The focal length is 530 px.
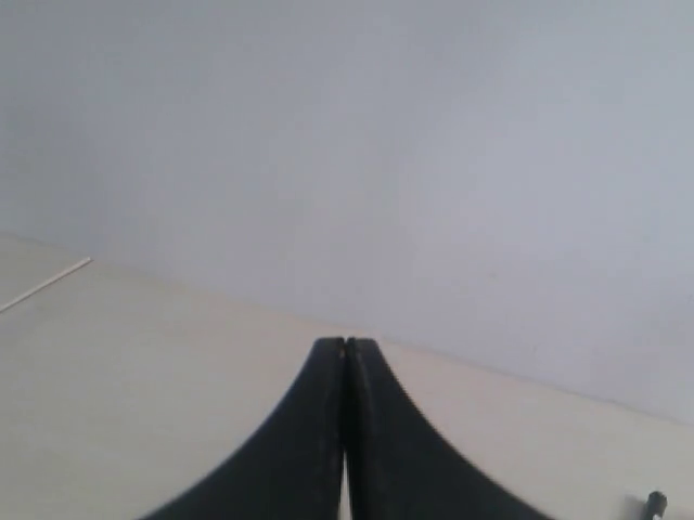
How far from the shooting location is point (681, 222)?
612mm

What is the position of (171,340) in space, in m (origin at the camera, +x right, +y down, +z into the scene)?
(-0.191, 0.116, 0.592)

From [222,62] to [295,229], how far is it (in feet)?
0.694

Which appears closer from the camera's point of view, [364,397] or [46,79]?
[364,397]

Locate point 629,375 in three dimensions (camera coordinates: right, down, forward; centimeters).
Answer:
(36.4, 17.9, 69.1)

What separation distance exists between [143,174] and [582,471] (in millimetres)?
599

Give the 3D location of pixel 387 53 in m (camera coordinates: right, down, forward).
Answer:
(0.046, -0.196, 0.574)

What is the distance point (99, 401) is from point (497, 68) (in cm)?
50.4

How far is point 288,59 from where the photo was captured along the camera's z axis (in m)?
0.590

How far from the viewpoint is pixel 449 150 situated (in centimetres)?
61.0

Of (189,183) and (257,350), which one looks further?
(189,183)

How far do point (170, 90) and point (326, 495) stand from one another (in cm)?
62.8

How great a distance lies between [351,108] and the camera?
1.981 ft

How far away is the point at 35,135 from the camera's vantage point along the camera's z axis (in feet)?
2.192

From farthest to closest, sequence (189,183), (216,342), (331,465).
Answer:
(189,183), (216,342), (331,465)

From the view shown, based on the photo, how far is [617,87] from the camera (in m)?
0.562

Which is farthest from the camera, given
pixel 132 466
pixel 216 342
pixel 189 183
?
pixel 189 183

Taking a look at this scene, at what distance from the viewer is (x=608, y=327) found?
2.209ft

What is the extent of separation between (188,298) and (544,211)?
1.497ft

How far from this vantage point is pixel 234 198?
663mm

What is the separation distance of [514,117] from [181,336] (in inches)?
17.42

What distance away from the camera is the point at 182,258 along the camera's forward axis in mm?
699

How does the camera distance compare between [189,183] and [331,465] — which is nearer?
[331,465]
